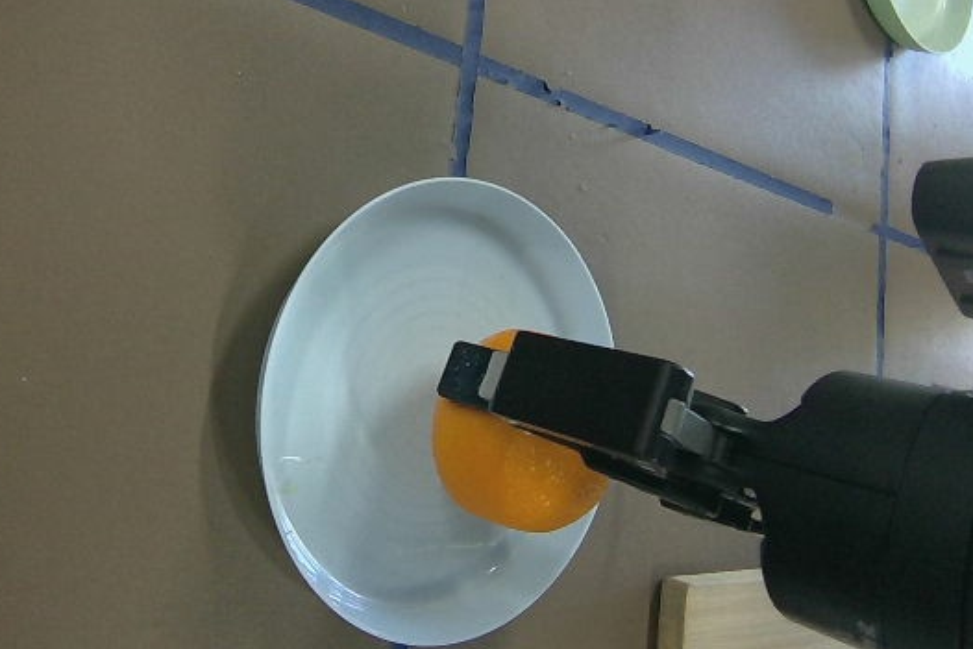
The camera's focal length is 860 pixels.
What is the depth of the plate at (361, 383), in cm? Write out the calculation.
Actual span ≈ 18.7 cm
Opposite edges: (409, 643), (454, 178)
Apparent span = sqrt((454 - 409)^2 + (643 - 178)^2) = 467 px
Depth = focal length * actual span / apparent span = 860 * 18.7 / 467 = 34.4 cm
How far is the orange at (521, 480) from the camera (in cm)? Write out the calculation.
Actual span ≈ 5.9 cm
Opposite edges: (436, 443), (588, 509)
Apparent span = sqrt((588 - 436)^2 + (509 - 443)^2) = 166 px
Depth = focal length * actual span / apparent span = 860 * 5.9 / 166 = 30.6 cm
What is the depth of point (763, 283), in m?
0.53
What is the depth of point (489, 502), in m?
0.31
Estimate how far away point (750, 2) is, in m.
0.54
